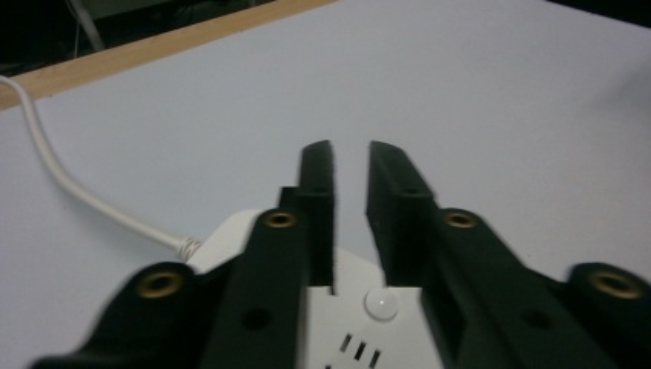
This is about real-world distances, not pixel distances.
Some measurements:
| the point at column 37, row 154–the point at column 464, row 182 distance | 31 cm. |
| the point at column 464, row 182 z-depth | 24 cm. |
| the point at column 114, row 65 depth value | 35 cm. |
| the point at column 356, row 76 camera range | 33 cm. |
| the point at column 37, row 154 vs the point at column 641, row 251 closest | The point at column 641, row 251. |
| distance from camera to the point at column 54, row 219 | 20 cm. |
